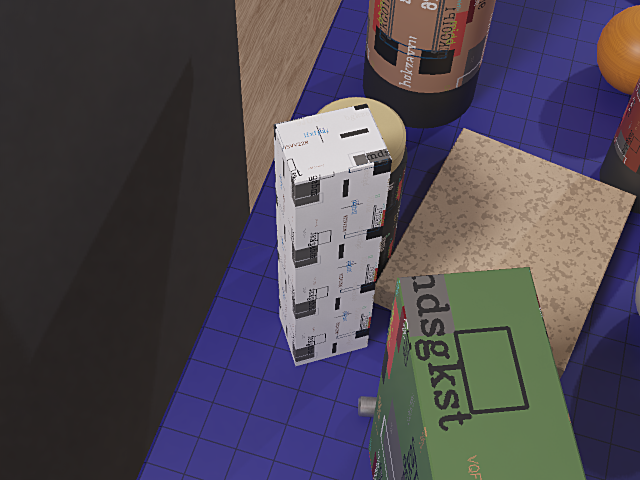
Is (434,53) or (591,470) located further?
(434,53)

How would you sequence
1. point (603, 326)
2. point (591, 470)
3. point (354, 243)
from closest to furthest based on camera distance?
1. point (354, 243)
2. point (591, 470)
3. point (603, 326)

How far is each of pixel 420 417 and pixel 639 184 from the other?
350mm

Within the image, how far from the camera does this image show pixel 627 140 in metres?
0.650

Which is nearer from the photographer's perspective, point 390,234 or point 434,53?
point 390,234

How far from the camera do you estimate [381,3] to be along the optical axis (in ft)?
2.139

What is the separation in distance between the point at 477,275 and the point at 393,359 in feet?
0.201

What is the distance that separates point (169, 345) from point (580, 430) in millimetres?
708

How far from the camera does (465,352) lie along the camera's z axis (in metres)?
0.398

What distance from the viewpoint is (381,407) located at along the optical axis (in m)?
0.508

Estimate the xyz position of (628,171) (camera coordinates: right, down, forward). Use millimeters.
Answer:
(214, -47, 664)

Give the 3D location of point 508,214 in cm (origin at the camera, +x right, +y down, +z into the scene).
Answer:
(13.0, -1.8, 65.9)

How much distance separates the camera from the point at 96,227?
2.860ft

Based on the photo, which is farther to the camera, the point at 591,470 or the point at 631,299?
the point at 631,299

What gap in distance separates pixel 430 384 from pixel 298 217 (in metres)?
0.125

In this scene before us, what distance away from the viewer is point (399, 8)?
2.097 ft

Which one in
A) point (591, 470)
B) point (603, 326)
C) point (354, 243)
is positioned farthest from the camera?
point (603, 326)

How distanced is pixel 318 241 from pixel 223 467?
168 millimetres

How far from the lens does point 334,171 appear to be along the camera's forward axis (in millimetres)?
456

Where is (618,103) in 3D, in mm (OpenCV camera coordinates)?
(233, -106, 747)

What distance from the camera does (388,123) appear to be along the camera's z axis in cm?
56.4

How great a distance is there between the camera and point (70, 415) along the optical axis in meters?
0.933

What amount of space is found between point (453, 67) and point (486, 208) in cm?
10.4
